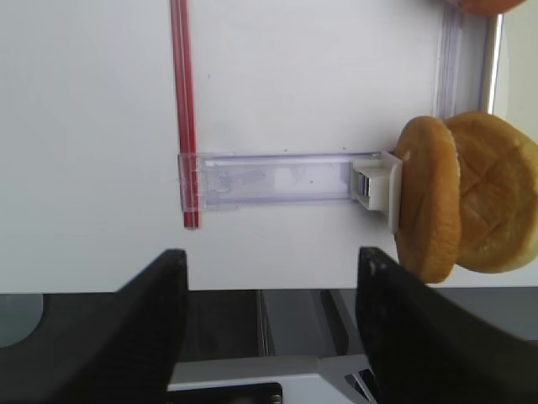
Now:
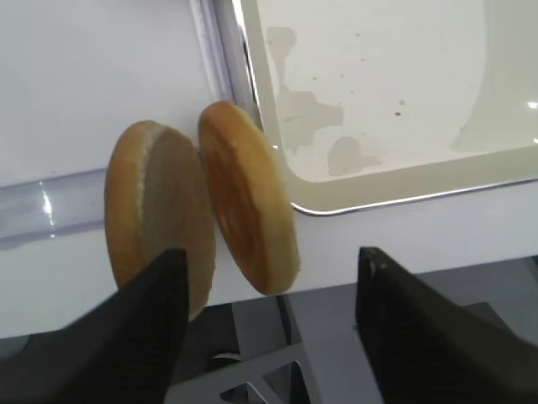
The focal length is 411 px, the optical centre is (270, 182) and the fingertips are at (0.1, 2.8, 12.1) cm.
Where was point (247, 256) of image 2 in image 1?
[482, 239]
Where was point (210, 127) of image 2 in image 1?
[474, 128]
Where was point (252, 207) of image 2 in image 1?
[531, 193]
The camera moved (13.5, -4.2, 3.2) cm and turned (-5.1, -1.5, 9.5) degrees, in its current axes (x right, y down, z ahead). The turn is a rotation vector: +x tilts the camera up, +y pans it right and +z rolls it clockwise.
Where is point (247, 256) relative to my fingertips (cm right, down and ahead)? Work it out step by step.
Same point in image 1: (482, 239)
Lens distortion: small
Without the rotation = (482, 239) rotated by (5.1, 1.5, -9.5) degrees = (498, 166)
Disparity in x = 498 − 247 = 251 px
Pixels from centre = 498 − 270 = 228 px
Depth = (focal length × move right − pixels from centre × move ahead) / disparity = (411 × 13.5 − 228 × 3.2) / 251 = (5548.5 − 729.6) / 251 = 4818.9 / 251 = 19.2 cm
Right of the camera = (x − centre x) × depth / focal length = (247 − 270) × 19.2 / 411 = -1.1 cm
Down from the camera = (y − centre y) × depth / focal length = (256 − 182) × 19.2 / 411 = 3.5 cm
Offset = (right, down, depth) − fingertips = (-1.1, 3.5, 19.2) − (0.1, 2.8, 12.1) = (-1.2, 0.7, 7.1) cm
Between the fingers? no
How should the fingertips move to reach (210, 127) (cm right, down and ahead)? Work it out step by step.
Same point in image 1: (474, 128)
Lens distortion: small
Without the rotation = (474, 128) rotated by (5.1, 1.5, -9.5) degrees = (476, 54)
Disparity in x = 476 − 210 = 266 px
Pixels from centre = 476 − 270 = 206 px
Depth = (focal length × move right − pixels from centre × move ahead) / disparity = (411 × 13.5 − 206 × 3.2) / 266 = (5548.5 − 659.2) / 266 = 4889.3 / 266 = 18.4 cm
Right of the camera = (x − centre x) × depth / focal length = (210 − 270) × 18.4 / 411 = -2.7 cm
Down from the camera = (y − centre y) × depth / focal length = (127 − 182) × 18.4 / 411 = -2.5 cm
Offset = (right, down, depth) − fingertips = (-2.7, -2.5, 18.4) − (0.1, 2.8, 12.1) = (-2.8, -5.3, 6.3) cm
Between the fingers? no
